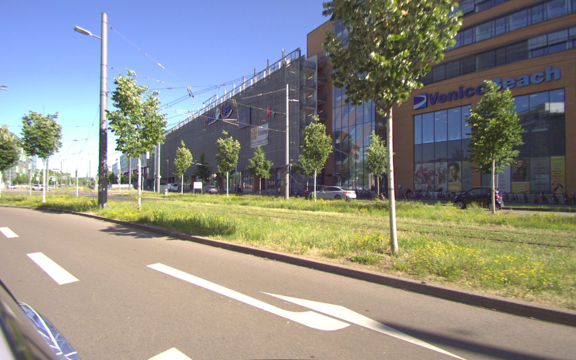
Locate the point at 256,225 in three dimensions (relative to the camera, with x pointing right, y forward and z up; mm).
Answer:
(-897, 10082, -1531)

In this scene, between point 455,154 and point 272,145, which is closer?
point 455,154

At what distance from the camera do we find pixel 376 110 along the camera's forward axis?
19.9ft

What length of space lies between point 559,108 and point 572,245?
31069 mm

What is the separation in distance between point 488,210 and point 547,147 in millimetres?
20204

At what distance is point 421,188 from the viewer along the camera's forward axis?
122ft

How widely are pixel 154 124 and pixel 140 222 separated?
15.5 feet

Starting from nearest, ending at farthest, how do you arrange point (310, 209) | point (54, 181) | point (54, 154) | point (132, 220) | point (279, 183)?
point (132, 220), point (310, 209), point (54, 154), point (279, 183), point (54, 181)

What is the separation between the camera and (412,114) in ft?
126

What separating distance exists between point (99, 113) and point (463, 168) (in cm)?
3491

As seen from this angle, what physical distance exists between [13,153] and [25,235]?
24257mm

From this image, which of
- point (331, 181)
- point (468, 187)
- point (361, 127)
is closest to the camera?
point (468, 187)

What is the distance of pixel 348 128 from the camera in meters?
42.5

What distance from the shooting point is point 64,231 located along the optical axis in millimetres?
9711

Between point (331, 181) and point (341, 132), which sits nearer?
point (341, 132)

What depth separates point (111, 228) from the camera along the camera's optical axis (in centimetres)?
1015

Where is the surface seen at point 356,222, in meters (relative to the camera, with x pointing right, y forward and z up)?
(3.15, 12.98, -1.84)

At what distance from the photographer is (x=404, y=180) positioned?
3902 centimetres

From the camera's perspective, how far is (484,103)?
14794 mm

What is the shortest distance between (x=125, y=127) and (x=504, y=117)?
17.3 m

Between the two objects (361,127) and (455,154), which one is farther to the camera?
(361,127)

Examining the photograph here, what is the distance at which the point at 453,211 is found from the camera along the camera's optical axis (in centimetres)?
1452

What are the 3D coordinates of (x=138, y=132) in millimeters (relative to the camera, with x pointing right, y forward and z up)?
(-6377, 13149, 1970)
